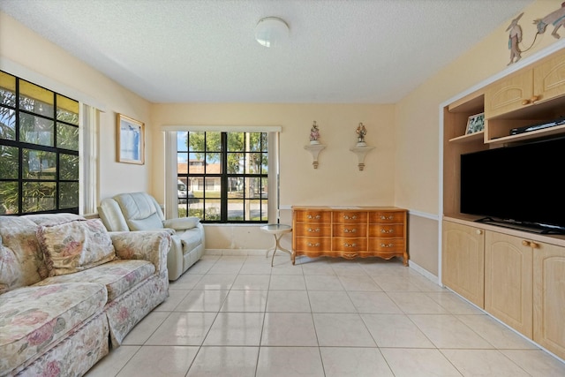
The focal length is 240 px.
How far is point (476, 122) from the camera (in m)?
2.240
